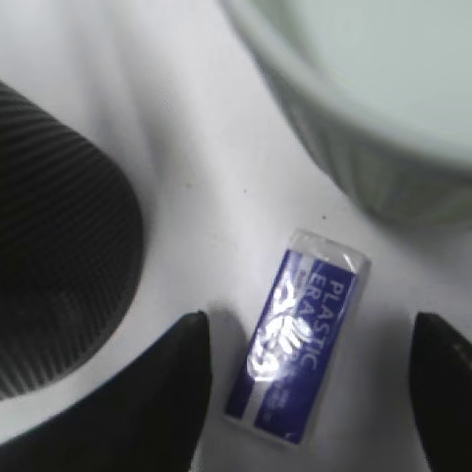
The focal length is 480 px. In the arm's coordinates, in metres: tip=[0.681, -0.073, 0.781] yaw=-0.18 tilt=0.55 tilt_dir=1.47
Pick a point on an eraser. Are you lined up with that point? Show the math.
Eraser: at (298, 352)
Where the gripper would land: (307, 344)
Offset right in the picture ≈ -0.002 m
Offset up in the picture ≈ -0.001 m
Picture right, in the arm's axes = (cos(yaw), sin(yaw)) = (cos(-0.18), sin(-0.18)) = (0.984, -0.179)
Picture up, in the arm's axes = (-sin(yaw), cos(yaw)) = (0.179, 0.984)
Move = offset right × picture right + offset up × picture up = -0.002 × (0.984, -0.179) + (-0.001) × (0.179, 0.984) = (-0.002, -0.001) m
Goal = tip + move = (0.681, -0.073) + (-0.002, -0.001) = (0.679, -0.074) m
Length of the move = √((-0.002)² + (-0.001)²) = 0.002 m
Lined up (within 0.02 m)? 0.002 < 0.02, so yes
